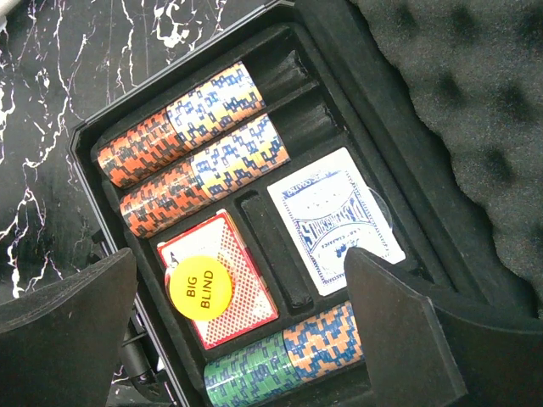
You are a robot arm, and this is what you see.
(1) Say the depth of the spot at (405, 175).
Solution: 23.6 cm
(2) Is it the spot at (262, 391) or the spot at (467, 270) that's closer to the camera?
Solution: the spot at (467, 270)
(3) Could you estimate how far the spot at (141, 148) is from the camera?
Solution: 27.6 cm
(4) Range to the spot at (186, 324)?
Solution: 28.5 cm
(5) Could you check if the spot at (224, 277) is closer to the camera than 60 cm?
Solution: yes
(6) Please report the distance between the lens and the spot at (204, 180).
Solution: 26.7 cm
